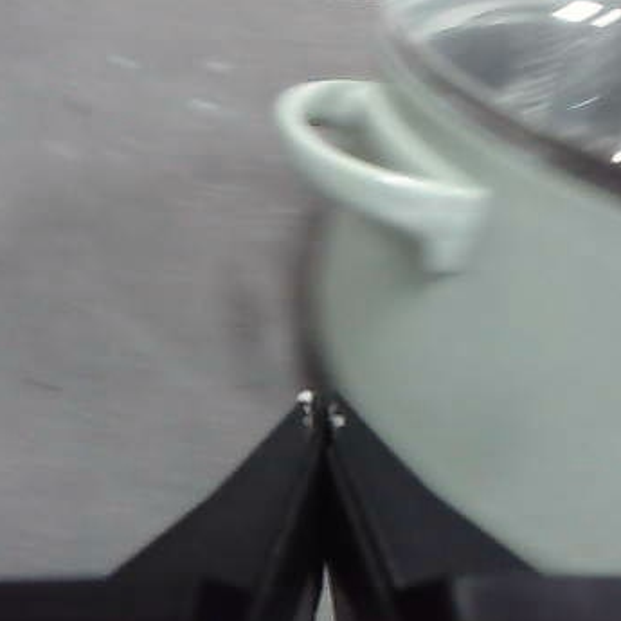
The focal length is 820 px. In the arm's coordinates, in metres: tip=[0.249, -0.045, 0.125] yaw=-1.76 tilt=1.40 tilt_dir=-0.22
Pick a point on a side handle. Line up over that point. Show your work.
Side handle: pixel (380, 175)
Where the gripper would land: below the image
Gap right in the image ≈ 0.014 m
Gap up in the image ≈ 0.086 m
Image right, in the arm's axes = (cos(yaw), sin(yaw)) = (cos(-1.76), sin(-1.76)) = (-0.188, -0.982)
Image up, in the arm's axes = (-sin(yaw), cos(yaw)) = (0.982, -0.188)
Move = gap right * image right + gap up * image up = 0.014 * (-0.188, -0.982) + 0.086 * (0.982, -0.188) = (0.082, -0.030) m
Target = tip + move = (0.249, -0.045) + (0.082, -0.030) = (0.331, -0.075) m
Distance to move = sqrt(0.082^2 + (-0.030)^2) = 0.087 m
Lined up already (within 0.02 m)? 0.087 >= 0.02, so no
